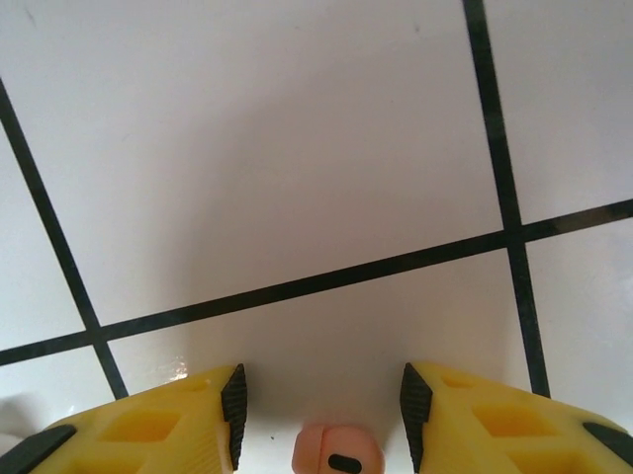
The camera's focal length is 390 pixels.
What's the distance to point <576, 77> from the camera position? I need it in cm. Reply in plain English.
The depth of point <576, 77> is 7.6cm.
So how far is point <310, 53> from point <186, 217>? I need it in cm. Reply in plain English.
The 3D distance between point <310, 53> and point <186, 217> comes to 4.3cm.
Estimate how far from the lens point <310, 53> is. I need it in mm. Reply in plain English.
The estimated depth of point <310, 53> from the camera is 78mm.
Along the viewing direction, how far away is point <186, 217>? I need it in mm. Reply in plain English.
Measured from the camera, point <186, 217> is 87mm away.
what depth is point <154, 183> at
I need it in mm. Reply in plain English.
From where the picture was taken, point <154, 183> is about 86mm away.
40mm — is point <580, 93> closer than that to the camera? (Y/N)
N
